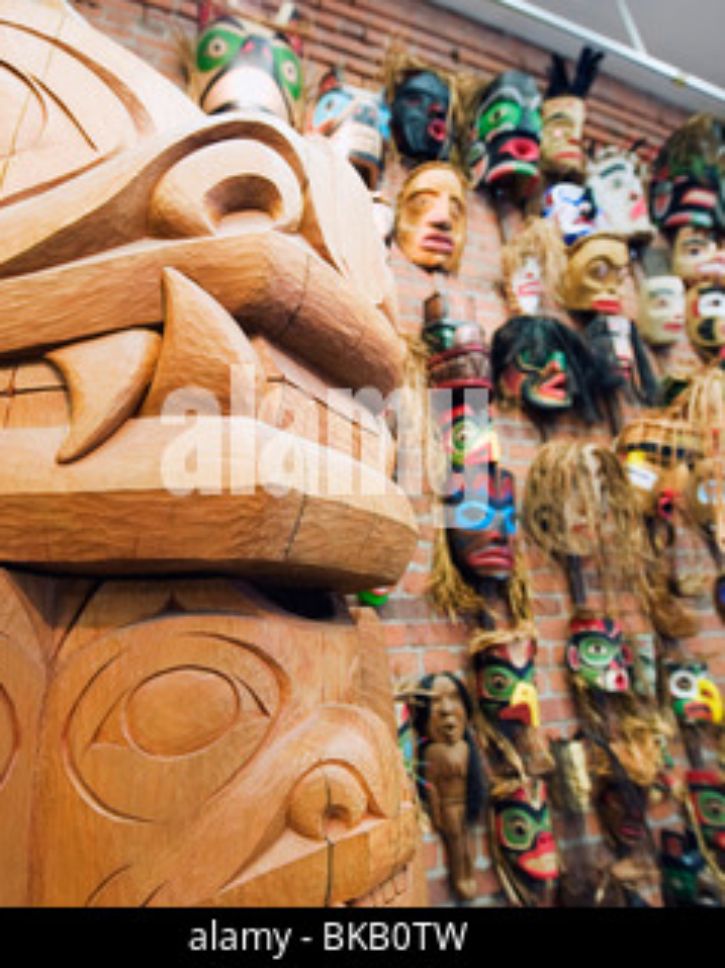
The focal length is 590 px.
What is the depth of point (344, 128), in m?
1.473
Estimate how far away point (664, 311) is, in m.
1.979
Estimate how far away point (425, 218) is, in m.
1.616
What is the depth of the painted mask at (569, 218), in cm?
191.6
